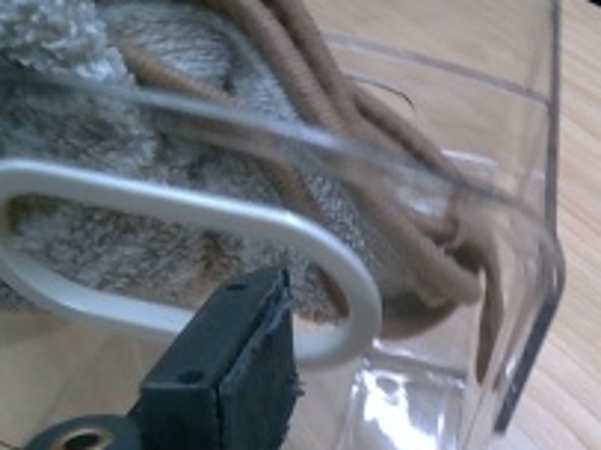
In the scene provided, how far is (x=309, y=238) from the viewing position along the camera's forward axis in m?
0.135

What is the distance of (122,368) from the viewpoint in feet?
0.832

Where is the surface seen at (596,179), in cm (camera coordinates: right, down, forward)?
(17.4, -2.8, 35.8)

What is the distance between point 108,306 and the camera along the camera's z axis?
15.9 centimetres

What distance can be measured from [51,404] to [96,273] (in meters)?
0.105

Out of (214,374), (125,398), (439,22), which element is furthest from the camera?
(439,22)

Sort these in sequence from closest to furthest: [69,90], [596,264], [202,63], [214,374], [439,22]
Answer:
1. [214,374]
2. [69,90]
3. [202,63]
4. [596,264]
5. [439,22]

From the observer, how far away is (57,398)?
0.800ft

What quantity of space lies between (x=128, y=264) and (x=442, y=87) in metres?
0.320

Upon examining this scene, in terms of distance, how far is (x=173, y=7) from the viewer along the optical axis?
5.89 inches

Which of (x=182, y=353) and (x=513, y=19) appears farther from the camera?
(x=513, y=19)

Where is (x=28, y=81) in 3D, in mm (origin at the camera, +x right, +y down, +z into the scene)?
(-49, -26, 131)

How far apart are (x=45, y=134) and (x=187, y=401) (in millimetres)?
86

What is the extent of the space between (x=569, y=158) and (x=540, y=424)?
19.8 cm

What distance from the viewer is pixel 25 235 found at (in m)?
0.156

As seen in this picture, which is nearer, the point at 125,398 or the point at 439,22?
the point at 125,398

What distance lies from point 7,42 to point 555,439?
0.687 ft

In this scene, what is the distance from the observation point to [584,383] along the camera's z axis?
0.245 m

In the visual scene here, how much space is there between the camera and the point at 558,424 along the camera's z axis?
0.758ft

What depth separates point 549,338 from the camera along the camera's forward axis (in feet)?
0.866

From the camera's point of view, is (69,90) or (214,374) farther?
(69,90)

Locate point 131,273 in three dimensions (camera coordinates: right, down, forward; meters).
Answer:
(-0.038, 0.012, 0.159)
